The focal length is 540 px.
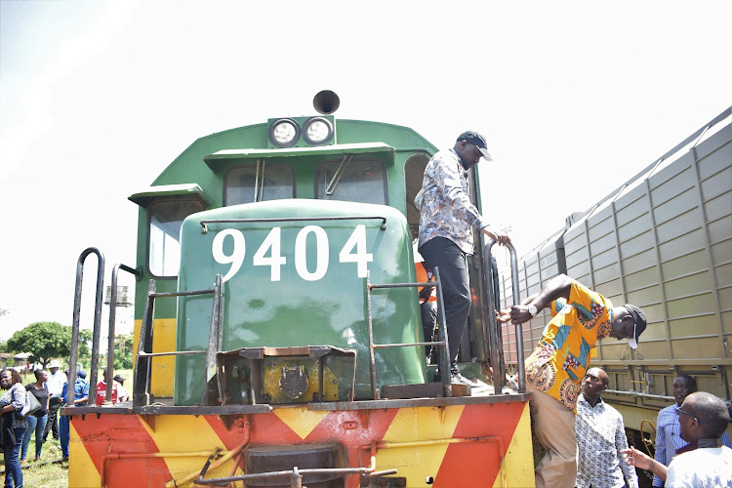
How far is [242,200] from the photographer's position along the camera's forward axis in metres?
4.35

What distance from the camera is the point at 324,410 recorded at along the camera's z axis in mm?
2680

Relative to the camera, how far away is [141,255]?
14.3ft

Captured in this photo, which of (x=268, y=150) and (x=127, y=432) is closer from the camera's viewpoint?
(x=127, y=432)

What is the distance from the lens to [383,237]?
3404 mm

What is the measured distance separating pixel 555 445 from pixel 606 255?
167 inches

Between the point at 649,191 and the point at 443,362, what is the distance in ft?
13.3

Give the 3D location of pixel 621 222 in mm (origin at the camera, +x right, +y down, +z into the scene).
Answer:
(3008, -259, 6379)

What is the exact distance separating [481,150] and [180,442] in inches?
103

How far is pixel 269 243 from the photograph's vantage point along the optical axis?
3.30 meters

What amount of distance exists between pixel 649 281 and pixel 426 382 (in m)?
3.52

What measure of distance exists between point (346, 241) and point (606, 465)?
7.98ft

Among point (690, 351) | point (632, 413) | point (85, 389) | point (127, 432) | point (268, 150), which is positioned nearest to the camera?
point (127, 432)

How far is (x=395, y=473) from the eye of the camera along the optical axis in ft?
8.93

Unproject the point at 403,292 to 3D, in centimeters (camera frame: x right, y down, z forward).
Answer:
(23, 30, 337)

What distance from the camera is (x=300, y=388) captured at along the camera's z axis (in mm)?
2881

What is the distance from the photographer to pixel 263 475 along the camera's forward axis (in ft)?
7.98

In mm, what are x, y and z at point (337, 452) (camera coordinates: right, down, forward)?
(-146, 1058, 2748)

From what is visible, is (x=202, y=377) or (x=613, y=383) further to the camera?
(x=613, y=383)

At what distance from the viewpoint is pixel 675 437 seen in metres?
4.18

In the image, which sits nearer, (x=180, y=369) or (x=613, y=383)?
(x=180, y=369)

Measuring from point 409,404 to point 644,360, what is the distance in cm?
403

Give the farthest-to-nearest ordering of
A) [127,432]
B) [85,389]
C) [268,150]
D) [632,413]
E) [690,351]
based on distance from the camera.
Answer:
[85,389]
[632,413]
[690,351]
[268,150]
[127,432]
